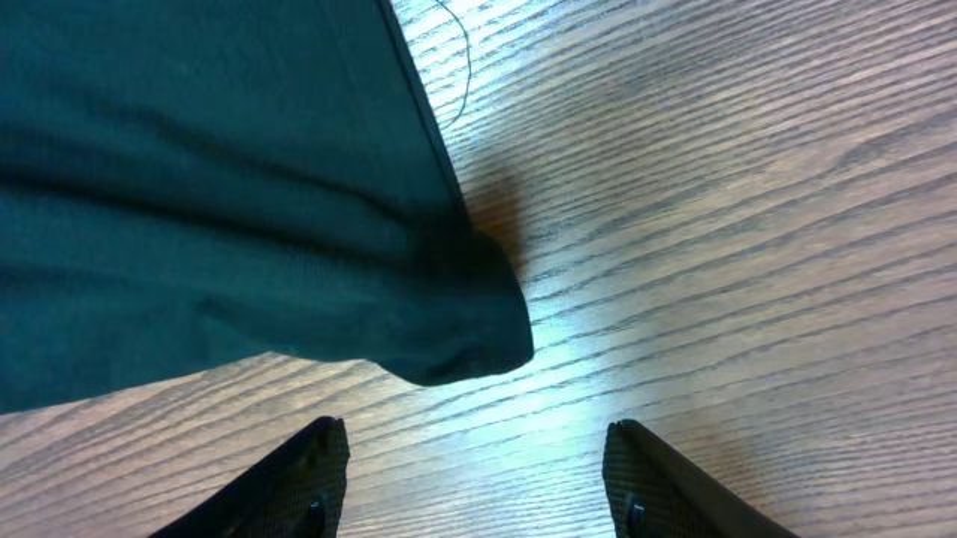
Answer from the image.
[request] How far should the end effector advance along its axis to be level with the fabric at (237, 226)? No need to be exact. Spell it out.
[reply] Ninety-two millimetres
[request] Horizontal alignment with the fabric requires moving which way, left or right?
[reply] Left
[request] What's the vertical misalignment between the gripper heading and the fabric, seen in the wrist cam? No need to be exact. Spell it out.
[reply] Twelve millimetres up
